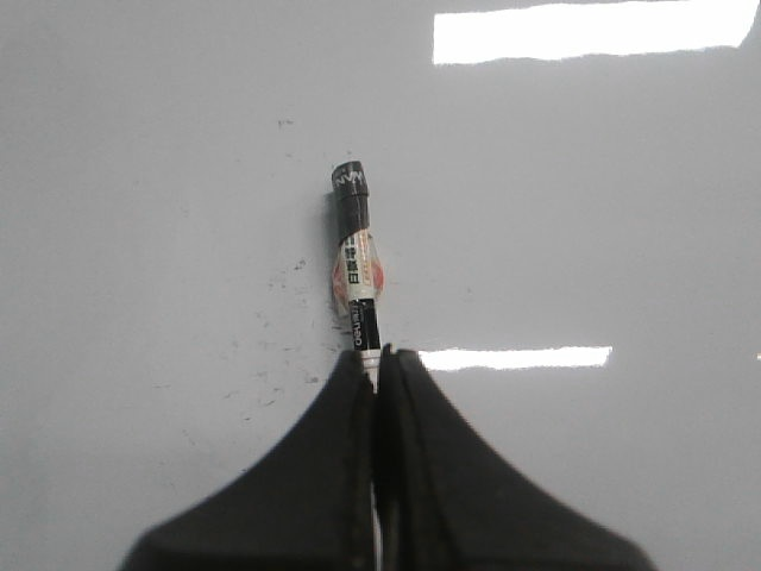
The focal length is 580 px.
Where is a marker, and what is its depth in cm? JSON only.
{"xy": [358, 274], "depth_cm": 32.3}
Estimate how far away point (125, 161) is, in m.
0.362
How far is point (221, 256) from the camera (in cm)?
35.0
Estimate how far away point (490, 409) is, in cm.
33.2
